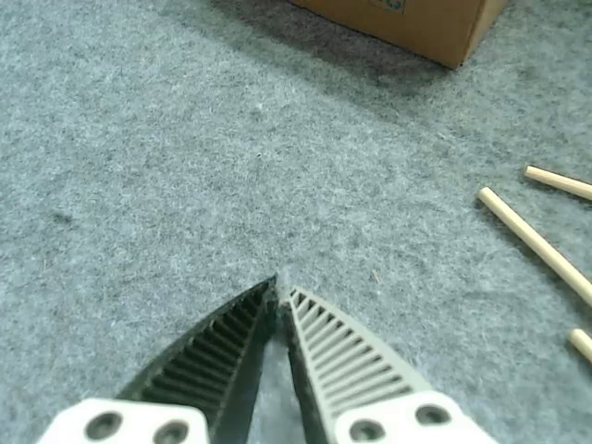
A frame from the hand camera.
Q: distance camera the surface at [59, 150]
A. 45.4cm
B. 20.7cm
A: B. 20.7cm
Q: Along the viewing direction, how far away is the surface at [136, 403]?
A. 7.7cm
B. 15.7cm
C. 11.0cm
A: A. 7.7cm
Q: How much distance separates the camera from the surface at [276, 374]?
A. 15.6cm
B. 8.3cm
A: A. 15.6cm
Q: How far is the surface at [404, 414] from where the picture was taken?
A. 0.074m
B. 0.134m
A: A. 0.074m
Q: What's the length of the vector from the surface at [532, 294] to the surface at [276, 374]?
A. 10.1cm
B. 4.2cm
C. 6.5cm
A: A. 10.1cm
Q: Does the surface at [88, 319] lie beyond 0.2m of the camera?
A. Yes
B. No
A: B. No
